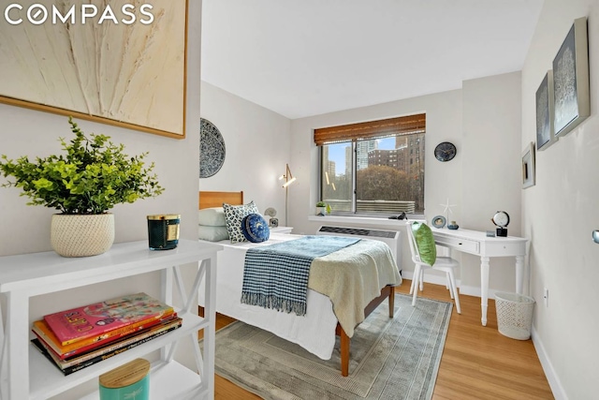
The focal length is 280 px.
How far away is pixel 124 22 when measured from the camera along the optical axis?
3.69ft

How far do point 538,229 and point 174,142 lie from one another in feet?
8.83

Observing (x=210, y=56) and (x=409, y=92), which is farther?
(x=409, y=92)

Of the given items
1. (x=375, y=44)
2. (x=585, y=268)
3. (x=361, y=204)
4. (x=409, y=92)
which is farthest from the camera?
(x=361, y=204)

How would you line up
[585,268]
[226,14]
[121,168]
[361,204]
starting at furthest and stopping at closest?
1. [361,204]
2. [226,14]
3. [585,268]
4. [121,168]

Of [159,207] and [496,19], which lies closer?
[159,207]

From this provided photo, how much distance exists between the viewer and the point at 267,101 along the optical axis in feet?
13.6

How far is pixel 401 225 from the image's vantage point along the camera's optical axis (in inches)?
157

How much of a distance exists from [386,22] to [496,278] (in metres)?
2.91

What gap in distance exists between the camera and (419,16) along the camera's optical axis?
2.14 meters

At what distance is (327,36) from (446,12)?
93 centimetres

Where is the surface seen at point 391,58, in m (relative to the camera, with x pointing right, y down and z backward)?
(0.93, -1.42, -2.80)

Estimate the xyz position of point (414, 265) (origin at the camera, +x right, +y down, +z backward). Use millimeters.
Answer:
(1622, 927, -3934)

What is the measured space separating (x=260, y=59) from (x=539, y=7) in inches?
91.7

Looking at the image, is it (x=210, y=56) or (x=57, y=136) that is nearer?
(x=57, y=136)

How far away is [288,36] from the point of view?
244 cm

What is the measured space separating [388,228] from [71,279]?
3921mm

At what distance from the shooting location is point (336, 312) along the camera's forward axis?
1777mm

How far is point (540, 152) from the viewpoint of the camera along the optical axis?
2135mm

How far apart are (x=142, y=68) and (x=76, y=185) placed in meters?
0.64

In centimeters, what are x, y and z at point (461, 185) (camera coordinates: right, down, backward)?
(201, -17, -344)

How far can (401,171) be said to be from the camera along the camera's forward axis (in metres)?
4.26

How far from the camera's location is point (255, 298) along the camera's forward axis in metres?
2.12
